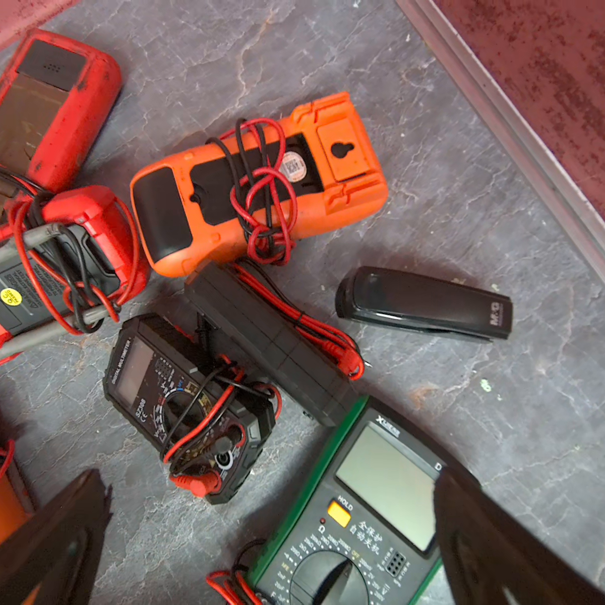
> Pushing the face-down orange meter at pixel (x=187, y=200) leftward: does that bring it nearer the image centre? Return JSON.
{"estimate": "no"}
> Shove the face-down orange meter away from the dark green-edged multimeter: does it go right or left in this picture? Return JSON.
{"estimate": "left"}
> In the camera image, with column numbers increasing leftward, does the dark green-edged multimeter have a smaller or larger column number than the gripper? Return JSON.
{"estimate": "smaller"}
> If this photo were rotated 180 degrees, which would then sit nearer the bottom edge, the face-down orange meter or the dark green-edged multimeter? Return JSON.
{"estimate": "the face-down orange meter"}
